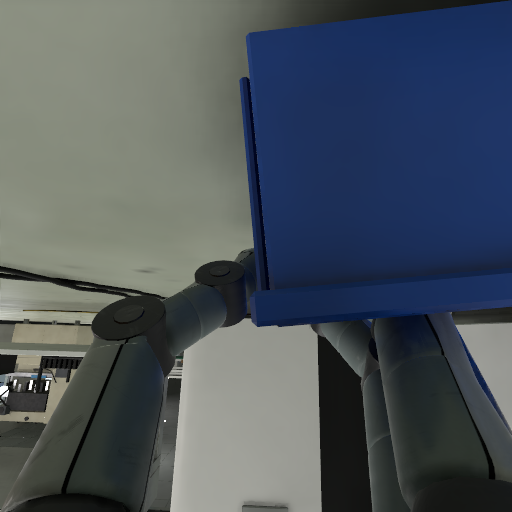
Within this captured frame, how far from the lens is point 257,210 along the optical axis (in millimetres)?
75

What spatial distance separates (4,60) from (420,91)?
147mm

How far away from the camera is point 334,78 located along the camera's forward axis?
0.217ft

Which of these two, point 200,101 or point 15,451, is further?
point 15,451

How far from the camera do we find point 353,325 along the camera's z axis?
9.7cm

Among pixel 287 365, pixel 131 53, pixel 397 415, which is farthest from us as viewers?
pixel 287 365

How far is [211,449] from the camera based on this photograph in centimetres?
59.7

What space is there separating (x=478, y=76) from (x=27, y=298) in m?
1.422

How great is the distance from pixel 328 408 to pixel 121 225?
0.690 metres

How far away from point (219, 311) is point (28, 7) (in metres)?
0.115

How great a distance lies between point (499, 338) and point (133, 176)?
0.316m

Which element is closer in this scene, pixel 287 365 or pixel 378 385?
pixel 378 385

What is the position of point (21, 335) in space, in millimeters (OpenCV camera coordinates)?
(-3901, 1323, 4835)

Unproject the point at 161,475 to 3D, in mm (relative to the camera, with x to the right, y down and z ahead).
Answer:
(-1800, 4181, 5535)

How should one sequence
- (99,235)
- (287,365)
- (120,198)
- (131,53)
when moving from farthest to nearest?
(287,365)
(99,235)
(120,198)
(131,53)

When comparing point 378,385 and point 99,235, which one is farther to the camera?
point 99,235

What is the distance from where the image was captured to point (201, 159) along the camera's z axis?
0.173 metres

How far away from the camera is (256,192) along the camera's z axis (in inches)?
2.97

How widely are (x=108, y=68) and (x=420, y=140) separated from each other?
0.385 ft

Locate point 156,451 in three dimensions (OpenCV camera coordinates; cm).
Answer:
(-47.1, 92.6, 137.6)

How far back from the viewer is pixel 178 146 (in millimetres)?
162

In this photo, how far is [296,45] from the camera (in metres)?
0.068

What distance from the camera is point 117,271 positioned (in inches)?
20.76
